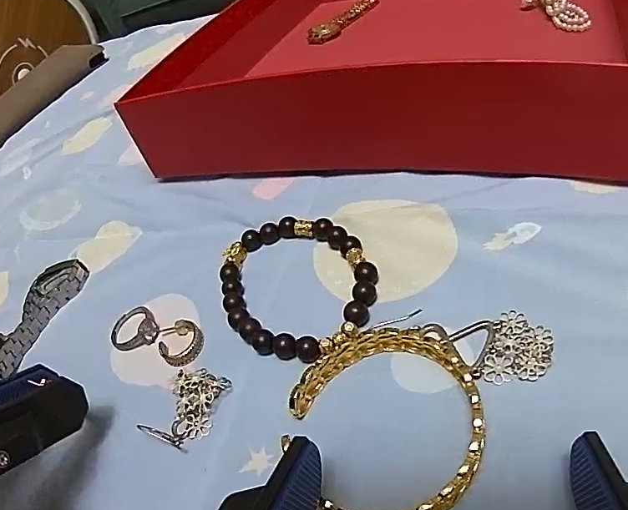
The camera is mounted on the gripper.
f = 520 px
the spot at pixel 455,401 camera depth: 0.134m
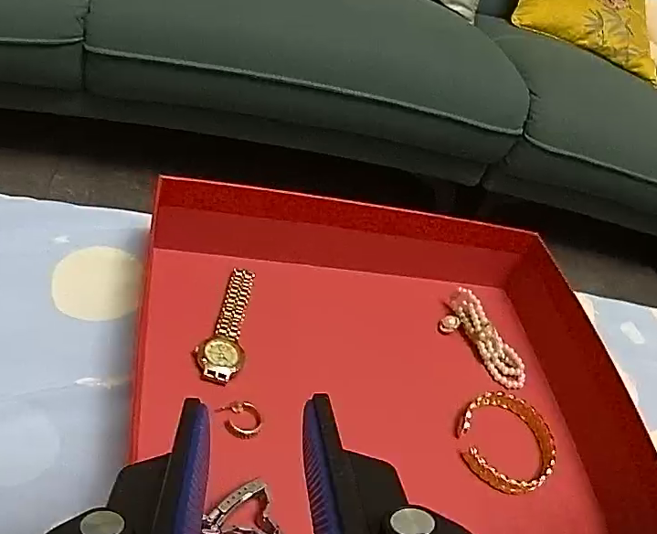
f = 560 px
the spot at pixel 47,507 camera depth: 0.184m
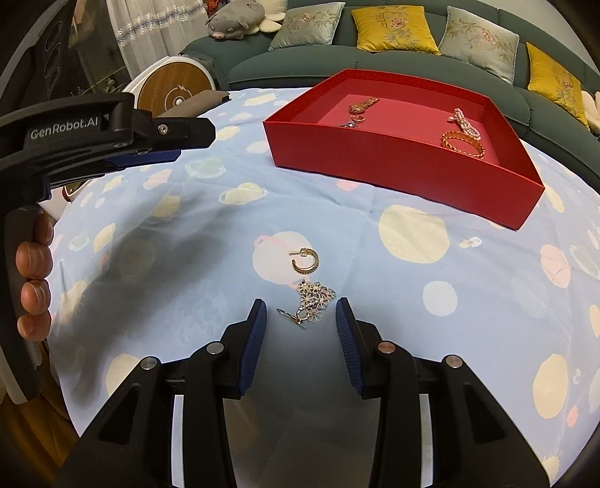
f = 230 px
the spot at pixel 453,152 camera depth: 0.121m
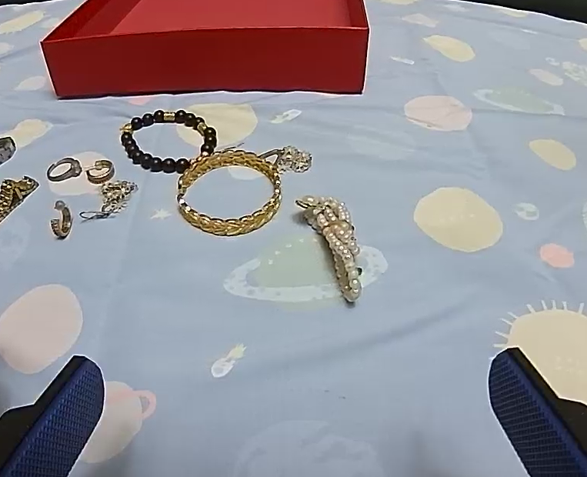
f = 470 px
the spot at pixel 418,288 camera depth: 0.208m
